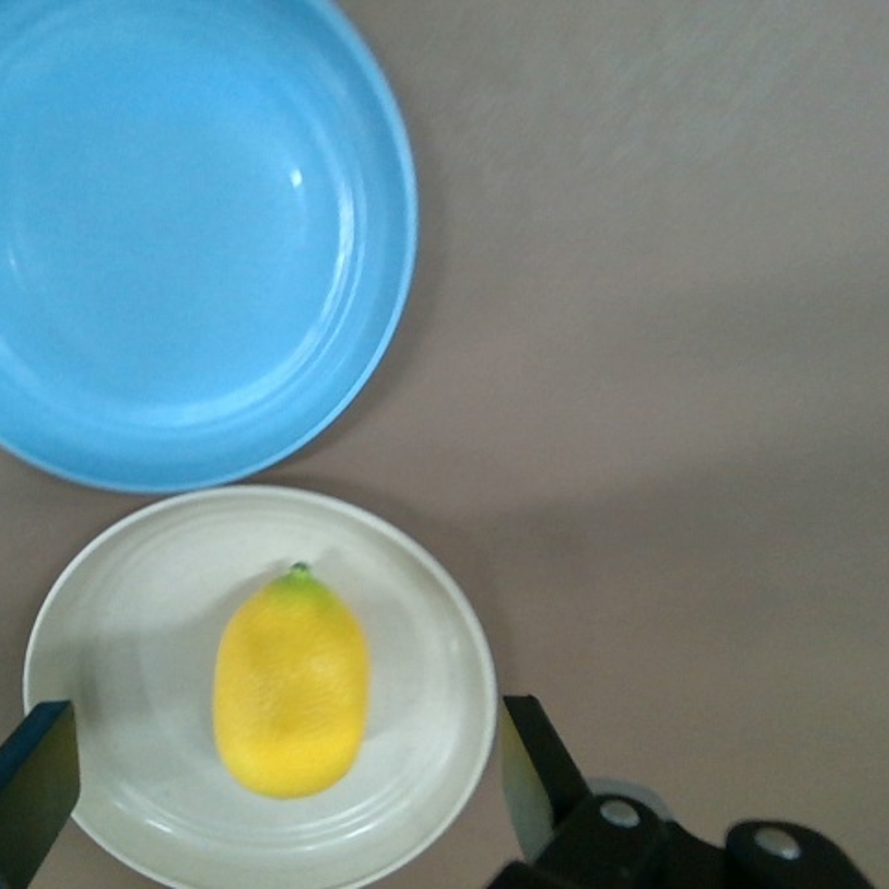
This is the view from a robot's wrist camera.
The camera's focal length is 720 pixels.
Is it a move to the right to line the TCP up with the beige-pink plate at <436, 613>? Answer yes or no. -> yes
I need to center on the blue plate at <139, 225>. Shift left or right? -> left
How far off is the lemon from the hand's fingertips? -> 9.2 centimeters
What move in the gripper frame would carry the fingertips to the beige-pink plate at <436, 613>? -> right: 5.2 centimeters, down: 2.2 centimeters, forward: 12.4 centimeters
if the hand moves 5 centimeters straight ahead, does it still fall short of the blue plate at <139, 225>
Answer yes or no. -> yes
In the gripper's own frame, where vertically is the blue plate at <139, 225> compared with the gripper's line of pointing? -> up: 13.0 centimeters
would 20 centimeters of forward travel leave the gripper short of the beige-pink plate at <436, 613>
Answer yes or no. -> no
